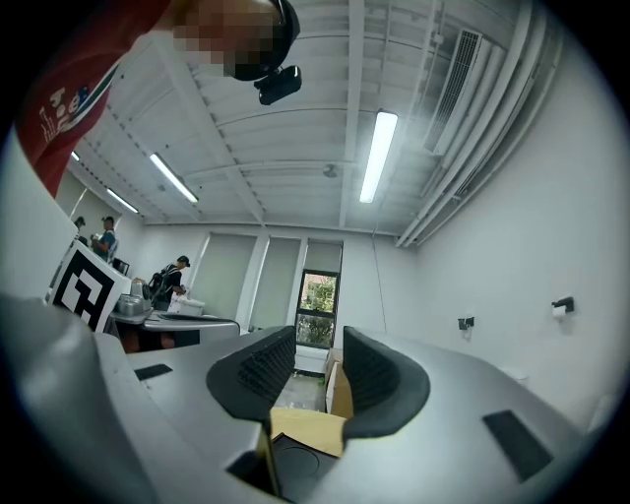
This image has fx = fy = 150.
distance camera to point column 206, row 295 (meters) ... 3.116
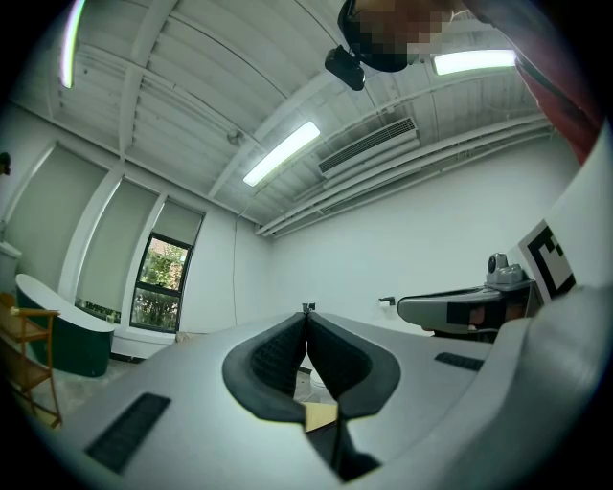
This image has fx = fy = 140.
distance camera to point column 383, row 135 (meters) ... 1.420
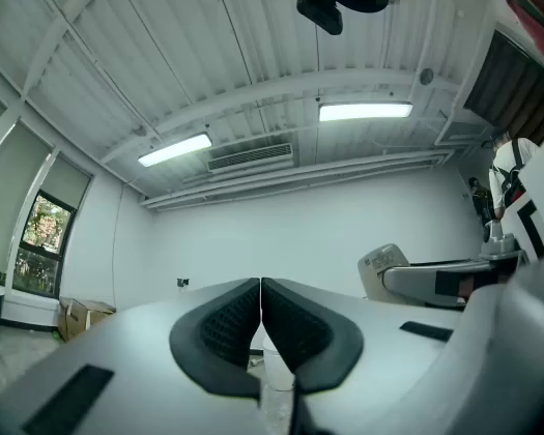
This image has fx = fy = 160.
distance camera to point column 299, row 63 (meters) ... 1.263
